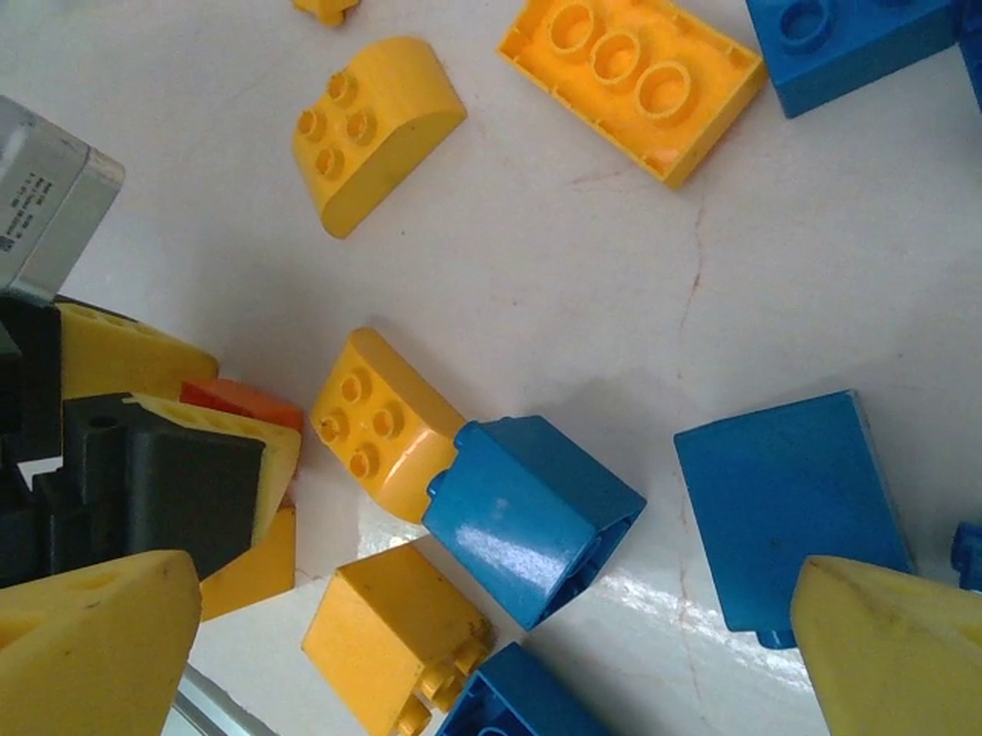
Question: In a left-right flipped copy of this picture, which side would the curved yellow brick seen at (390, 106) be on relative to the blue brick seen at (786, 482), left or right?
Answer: right

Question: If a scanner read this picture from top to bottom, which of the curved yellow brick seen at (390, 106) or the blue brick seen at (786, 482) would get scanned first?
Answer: the curved yellow brick

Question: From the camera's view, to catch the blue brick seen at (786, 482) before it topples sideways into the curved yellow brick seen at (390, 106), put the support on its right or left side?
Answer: left

